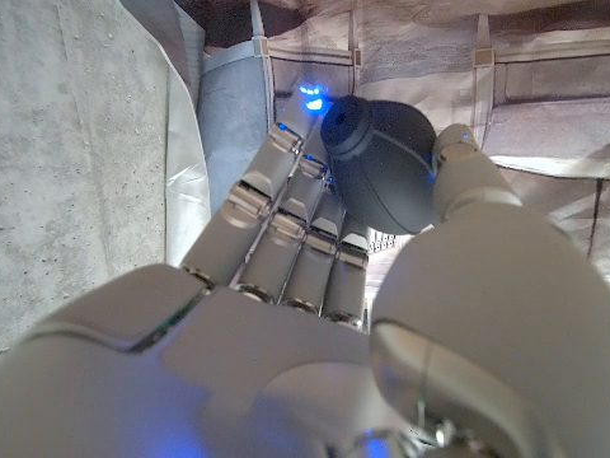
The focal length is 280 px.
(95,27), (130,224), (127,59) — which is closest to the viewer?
(95,27)

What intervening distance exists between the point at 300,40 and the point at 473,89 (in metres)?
0.287

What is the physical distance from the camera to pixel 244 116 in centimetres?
51.3

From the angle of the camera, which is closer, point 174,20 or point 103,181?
point 103,181

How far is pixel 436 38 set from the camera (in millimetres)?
417

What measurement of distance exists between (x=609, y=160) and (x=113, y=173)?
774 millimetres

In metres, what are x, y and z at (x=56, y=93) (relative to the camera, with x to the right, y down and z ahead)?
(-0.307, -0.155, 0.381)

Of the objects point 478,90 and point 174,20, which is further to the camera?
point 174,20

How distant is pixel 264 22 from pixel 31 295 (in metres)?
0.501

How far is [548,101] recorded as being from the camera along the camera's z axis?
385mm

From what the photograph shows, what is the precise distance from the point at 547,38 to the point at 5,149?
0.682 meters

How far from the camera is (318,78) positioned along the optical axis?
0.486 metres

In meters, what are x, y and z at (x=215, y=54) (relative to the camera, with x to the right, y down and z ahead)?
(-0.152, -0.277, 0.511)

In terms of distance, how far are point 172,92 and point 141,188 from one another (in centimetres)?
17.5

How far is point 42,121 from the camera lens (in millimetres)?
370

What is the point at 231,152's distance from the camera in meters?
0.530

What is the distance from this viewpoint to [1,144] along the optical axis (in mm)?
336

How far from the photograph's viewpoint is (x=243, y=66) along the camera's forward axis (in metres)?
0.497

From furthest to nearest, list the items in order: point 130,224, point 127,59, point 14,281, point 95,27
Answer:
point 130,224 → point 127,59 → point 95,27 → point 14,281

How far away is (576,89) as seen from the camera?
1.236 feet

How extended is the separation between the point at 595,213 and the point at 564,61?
219 mm

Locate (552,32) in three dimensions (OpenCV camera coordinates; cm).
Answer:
(33.9, -24.8, 37.6)
